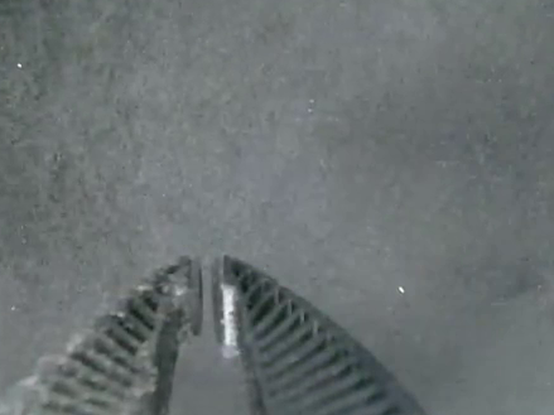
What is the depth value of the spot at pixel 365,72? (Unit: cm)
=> 18.9 cm
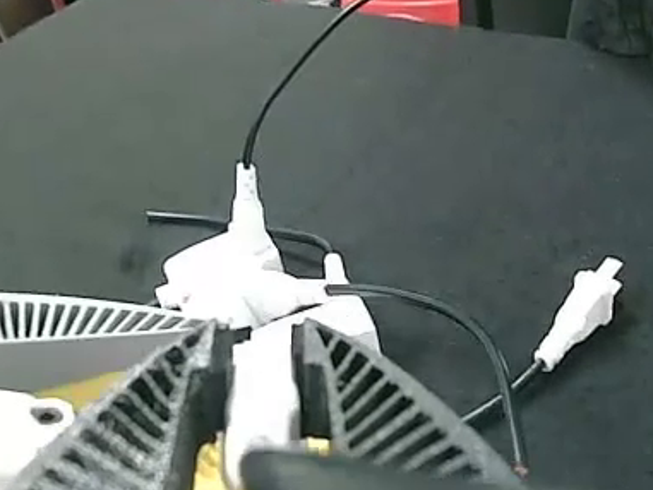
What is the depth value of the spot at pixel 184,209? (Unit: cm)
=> 41.0 cm
